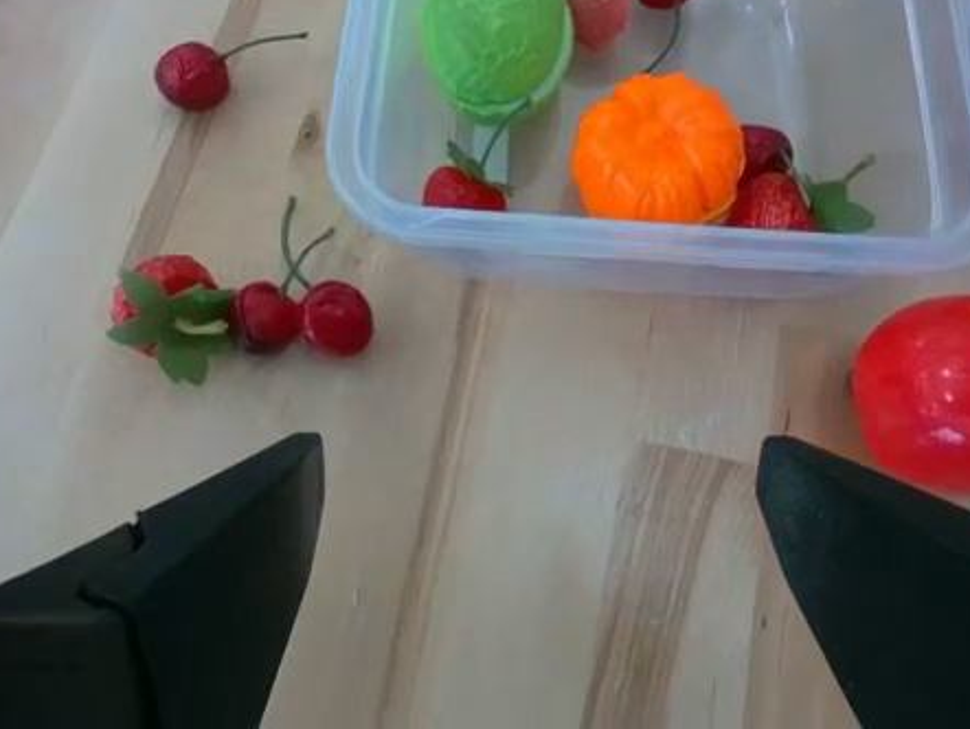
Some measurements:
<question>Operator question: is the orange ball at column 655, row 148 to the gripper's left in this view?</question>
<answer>No.</answer>
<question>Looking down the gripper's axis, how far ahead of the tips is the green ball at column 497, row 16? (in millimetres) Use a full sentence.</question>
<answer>Looking down the gripper's axis, the fingertips are behind the green ball at column 497, row 16 by 135 millimetres.</answer>
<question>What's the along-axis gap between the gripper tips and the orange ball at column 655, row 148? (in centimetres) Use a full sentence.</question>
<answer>To be level with the orange ball at column 655, row 148, the gripper must still advance 11.8 centimetres.</answer>
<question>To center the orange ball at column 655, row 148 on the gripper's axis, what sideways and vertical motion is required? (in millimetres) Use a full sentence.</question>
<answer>The sideways and vertical offset from the gripper's axis to the orange ball at column 655, row 148 is 41 millimetres right and 37 millimetres up.</answer>
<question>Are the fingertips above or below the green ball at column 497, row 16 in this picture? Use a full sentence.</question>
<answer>The fingertips appear below the green ball at column 497, row 16 in the picture.</answer>
